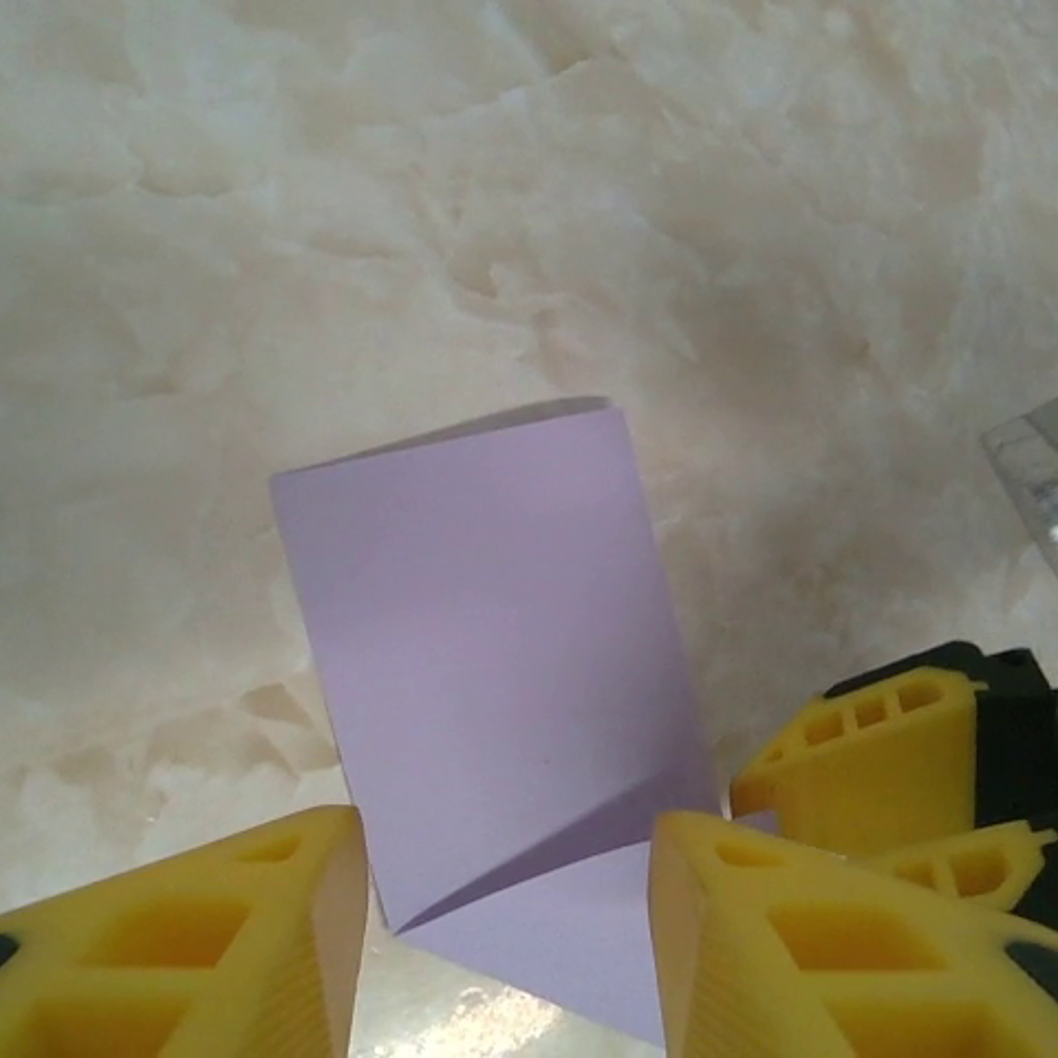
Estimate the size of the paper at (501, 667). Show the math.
True size ≈ 14.5 cm
Opposite edges: (442, 435), (589, 1014)
Size in the image = √((589 − 442)² + (1014 − 435)²) = 597 px
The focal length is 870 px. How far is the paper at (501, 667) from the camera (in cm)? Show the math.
Depth = focal length × true size ÷ size in the image = 870 × 14.5 ÷ 597 = 21.1 cm
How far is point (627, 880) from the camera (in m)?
0.22
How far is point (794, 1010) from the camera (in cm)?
5.6
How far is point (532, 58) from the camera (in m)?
0.24
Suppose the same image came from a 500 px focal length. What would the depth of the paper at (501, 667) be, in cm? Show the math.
Depth = focal length × true size ÷ size in the image = 500 × 14.5 ÷ 597 = 12.1 cm
